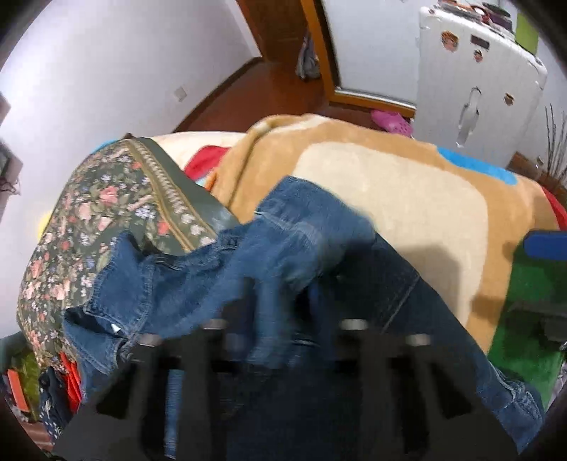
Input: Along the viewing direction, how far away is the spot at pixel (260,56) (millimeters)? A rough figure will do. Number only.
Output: 1514
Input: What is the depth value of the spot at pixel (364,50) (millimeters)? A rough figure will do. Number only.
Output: 658
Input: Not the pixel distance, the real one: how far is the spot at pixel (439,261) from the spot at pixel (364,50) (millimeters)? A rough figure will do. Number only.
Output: 995
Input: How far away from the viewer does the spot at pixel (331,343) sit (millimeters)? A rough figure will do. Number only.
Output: 67
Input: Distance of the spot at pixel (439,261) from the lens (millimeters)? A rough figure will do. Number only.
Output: 126
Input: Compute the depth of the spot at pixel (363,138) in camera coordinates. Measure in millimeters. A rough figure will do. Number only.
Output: 190
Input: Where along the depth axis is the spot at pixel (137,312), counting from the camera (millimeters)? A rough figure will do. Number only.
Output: 162
